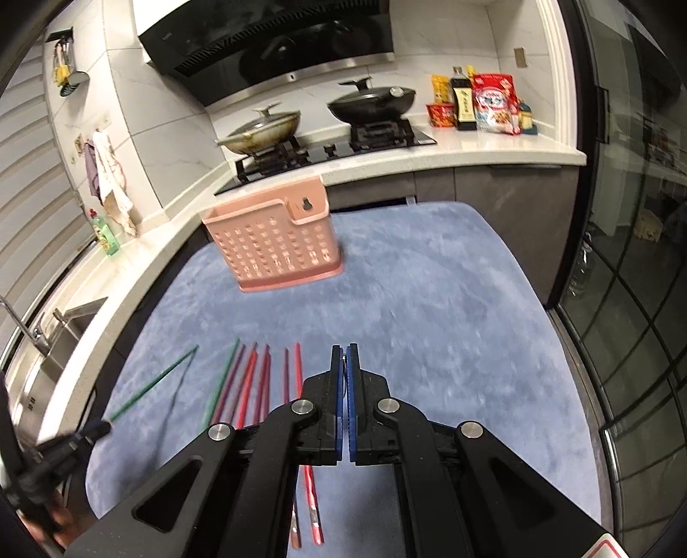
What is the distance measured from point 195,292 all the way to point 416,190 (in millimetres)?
623

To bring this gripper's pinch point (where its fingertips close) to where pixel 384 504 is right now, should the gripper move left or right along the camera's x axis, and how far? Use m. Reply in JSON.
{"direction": "right", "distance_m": 0.033}

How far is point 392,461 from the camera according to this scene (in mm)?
67

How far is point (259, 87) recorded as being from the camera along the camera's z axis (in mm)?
880

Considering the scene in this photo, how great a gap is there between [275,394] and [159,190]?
2.788 feet

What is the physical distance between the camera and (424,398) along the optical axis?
0.241 metres

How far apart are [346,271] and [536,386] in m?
0.313

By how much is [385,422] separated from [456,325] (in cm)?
25.3

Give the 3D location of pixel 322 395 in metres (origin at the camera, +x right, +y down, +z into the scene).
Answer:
(-0.008, 0.038, 0.088)

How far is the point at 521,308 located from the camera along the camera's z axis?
28.5 centimetres

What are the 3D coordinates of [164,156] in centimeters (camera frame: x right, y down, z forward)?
(-66.5, -48.7, 71.9)

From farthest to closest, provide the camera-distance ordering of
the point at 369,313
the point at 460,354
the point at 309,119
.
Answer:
the point at 309,119 → the point at 369,313 → the point at 460,354

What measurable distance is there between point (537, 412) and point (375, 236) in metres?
0.383

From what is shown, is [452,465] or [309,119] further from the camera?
[309,119]

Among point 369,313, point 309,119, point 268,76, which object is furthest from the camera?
point 309,119

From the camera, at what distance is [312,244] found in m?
0.383

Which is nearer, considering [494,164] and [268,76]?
[494,164]

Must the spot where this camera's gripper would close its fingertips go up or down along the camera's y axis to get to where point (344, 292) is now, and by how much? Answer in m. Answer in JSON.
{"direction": "up", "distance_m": 0.031}

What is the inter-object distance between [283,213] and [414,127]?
0.925 m

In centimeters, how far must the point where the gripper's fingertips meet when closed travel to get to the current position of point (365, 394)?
4.2

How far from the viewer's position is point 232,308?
1.351 feet

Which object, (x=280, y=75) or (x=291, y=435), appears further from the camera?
(x=280, y=75)

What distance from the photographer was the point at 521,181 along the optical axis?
0.645m

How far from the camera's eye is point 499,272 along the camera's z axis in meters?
0.338

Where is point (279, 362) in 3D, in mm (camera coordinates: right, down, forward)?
(-81, 91, 314)

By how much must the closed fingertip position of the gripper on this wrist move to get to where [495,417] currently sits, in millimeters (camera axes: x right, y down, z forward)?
(143, 87, 75)

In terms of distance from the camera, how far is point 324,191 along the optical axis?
37.4 centimetres
